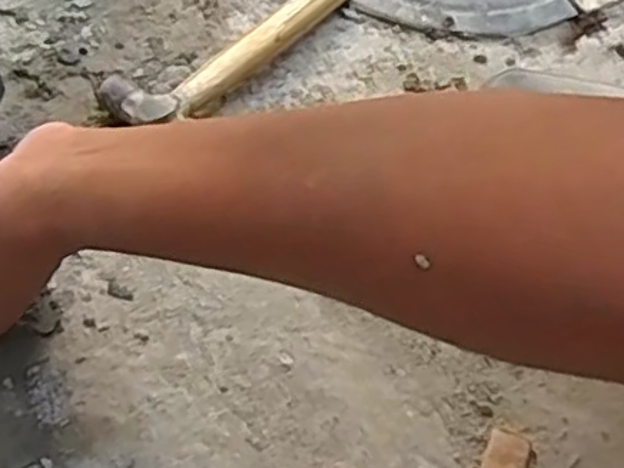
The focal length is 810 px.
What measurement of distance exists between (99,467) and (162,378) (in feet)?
0.207

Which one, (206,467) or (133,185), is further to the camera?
(206,467)

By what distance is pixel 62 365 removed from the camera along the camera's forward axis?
411 millimetres

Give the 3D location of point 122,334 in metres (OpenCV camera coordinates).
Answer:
(-0.105, 0.055, 0.440)

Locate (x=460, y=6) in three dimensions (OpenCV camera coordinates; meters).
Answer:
(0.128, -0.200, 0.732)

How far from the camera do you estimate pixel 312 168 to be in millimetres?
276

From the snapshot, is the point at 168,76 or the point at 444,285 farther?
the point at 168,76

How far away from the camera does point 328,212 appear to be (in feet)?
0.890

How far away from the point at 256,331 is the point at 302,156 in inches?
8.09

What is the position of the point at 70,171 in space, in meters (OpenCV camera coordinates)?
(-0.097, -0.025, 0.316)

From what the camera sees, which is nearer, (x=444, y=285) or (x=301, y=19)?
(x=444, y=285)

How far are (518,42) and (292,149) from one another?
1.623 feet

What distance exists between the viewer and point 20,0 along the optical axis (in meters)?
0.723

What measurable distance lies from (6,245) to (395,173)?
0.537 ft

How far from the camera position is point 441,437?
47.0 cm

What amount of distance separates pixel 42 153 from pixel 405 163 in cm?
15.6

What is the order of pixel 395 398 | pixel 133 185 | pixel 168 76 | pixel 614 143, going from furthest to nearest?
pixel 168 76 → pixel 395 398 → pixel 133 185 → pixel 614 143

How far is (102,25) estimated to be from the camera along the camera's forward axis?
2.330 feet

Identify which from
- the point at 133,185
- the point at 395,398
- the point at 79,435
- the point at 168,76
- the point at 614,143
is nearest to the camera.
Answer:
the point at 614,143

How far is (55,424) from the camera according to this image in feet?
1.277

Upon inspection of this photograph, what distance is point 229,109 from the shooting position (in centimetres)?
65.3

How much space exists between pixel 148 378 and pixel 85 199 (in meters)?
0.144

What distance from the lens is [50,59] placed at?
2.170ft
